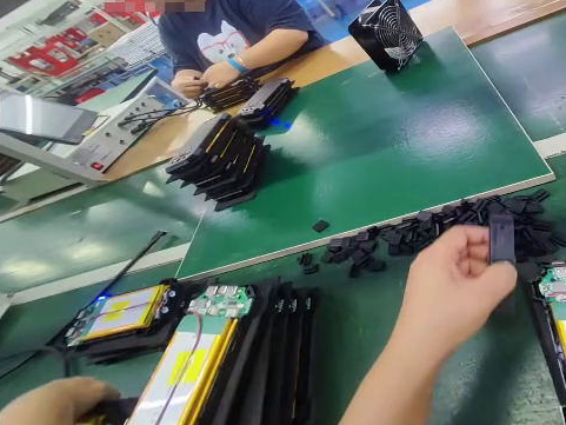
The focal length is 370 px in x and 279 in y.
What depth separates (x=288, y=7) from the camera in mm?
1028

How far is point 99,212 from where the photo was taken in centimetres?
148.0

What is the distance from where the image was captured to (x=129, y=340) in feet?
2.113

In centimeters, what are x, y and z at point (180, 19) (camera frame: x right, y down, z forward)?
(-35.9, -86.5, 126.7)

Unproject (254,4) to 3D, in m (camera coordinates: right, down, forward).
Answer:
(-0.113, -0.837, 1.064)

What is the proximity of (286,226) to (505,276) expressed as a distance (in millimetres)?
471

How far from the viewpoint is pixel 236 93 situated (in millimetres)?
1152

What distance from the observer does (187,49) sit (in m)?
1.349

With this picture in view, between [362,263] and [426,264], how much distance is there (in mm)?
218

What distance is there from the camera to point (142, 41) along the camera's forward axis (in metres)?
3.862

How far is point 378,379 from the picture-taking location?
274 mm

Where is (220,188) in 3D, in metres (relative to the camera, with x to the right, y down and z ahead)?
(-0.105, -0.063, 0.742)

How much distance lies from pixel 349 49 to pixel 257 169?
82.8 cm

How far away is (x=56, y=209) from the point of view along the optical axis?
5.560 feet

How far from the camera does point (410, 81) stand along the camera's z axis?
2.385ft
